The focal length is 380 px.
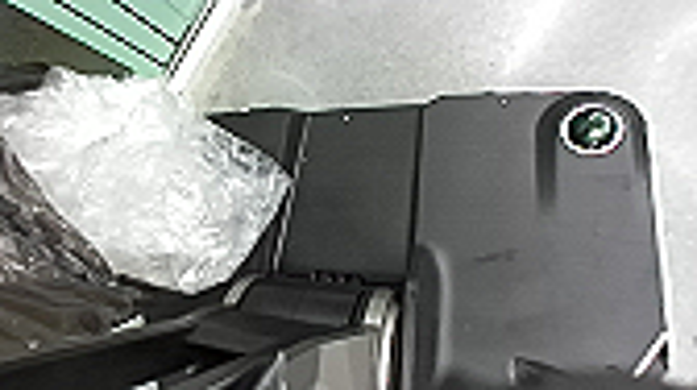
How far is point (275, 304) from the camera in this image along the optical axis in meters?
0.380

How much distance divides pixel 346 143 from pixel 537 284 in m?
0.298

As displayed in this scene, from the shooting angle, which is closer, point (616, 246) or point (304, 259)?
point (616, 246)

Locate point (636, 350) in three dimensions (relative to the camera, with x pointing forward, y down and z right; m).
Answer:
(0.332, 0.139, 0.257)

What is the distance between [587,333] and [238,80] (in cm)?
89.3

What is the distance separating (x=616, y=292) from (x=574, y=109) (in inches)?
7.31

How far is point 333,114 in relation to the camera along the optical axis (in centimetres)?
55.8

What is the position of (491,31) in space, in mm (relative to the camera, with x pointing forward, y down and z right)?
(741, -325, 285)

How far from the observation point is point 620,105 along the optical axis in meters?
0.378

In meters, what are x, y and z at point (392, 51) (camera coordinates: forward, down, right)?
(0.810, -0.310, 0.096)

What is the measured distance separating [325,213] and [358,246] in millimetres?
69

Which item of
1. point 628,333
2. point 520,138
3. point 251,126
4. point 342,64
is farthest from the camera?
point 342,64

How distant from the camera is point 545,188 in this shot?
391 mm

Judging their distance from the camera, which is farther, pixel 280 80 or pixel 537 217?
pixel 280 80

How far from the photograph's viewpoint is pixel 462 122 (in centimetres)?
44.1

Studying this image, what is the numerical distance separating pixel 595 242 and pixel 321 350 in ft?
0.940

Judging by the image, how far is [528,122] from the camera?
412 mm

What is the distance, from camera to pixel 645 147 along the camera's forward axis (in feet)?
1.203

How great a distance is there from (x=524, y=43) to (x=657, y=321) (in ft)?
1.835

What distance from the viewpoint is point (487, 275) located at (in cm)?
38.5

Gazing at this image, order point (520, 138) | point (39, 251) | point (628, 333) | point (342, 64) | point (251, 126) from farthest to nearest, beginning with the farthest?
1. point (342, 64)
2. point (251, 126)
3. point (520, 138)
4. point (628, 333)
5. point (39, 251)

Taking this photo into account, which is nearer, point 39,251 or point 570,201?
point 39,251

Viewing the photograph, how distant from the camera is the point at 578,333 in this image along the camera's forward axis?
0.351 meters
